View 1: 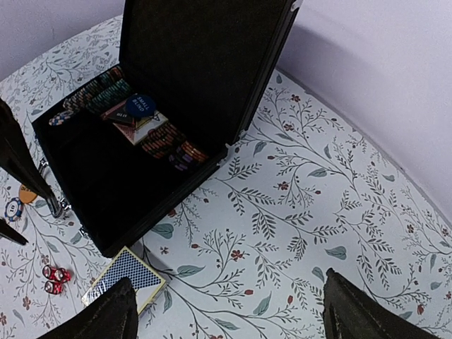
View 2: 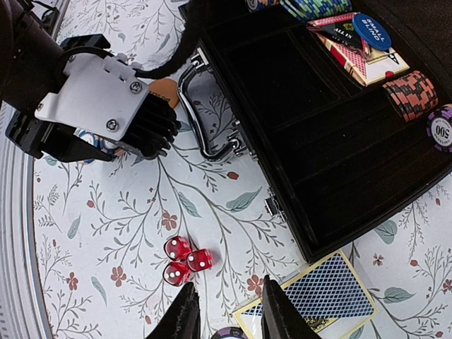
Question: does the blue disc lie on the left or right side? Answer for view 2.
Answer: Right

